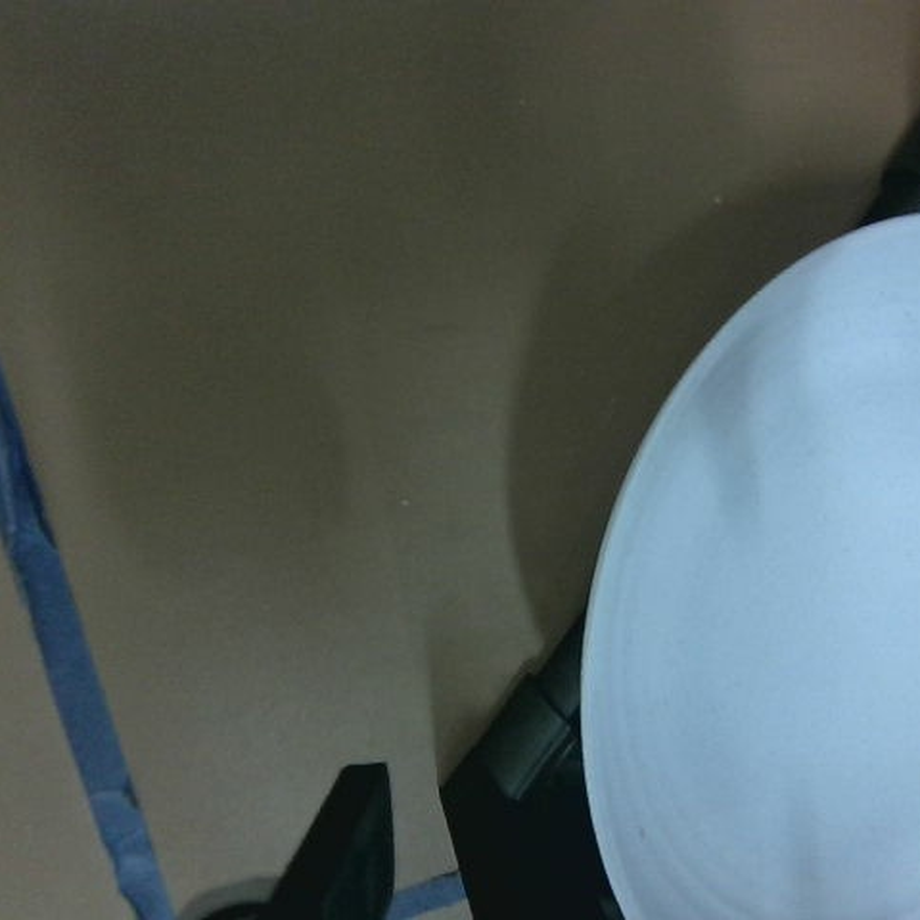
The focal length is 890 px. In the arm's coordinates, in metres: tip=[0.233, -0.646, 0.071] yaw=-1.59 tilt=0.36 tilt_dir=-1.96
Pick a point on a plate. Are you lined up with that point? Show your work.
Plate: pixel (897, 541)
Spot straight below the gripper: (605, 712)
Gap right in the image ≈ 0.096 m
Gap up in the image ≈ 0.016 m
Image right, in the arm's axes = (cos(yaw), sin(yaw)) = (cos(-1.59), sin(-1.59)) = (-0.019, -1.000)
Image up, in the arm's axes = (-sin(yaw), cos(yaw)) = (1.000, -0.019)
Move = gap right · image right + gap up · image up = 0.096 · (-0.019, -1.000) + 0.016 · (1.000, -0.019) = (0.014, -0.096) m
New position = tip + move = (0.233, -0.646) + (0.014, -0.096) = (0.247, -0.742) m
Length of the move = √(0.014² + (-0.096)²) = 0.097 m
Lined up (within 0.02 m)? 0.097 ≥ 0.02, so no
